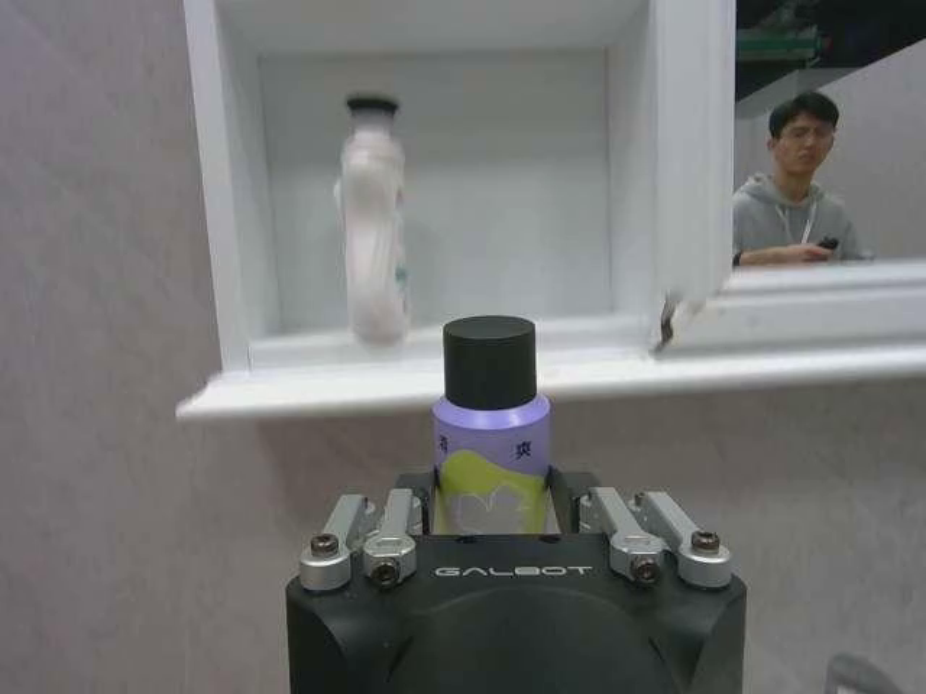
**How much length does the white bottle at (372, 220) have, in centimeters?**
Approximately 15.1 cm.

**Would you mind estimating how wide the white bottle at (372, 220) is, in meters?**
Approximately 0.038 m.

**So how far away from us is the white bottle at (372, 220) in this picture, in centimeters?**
Approximately 34.8 cm.

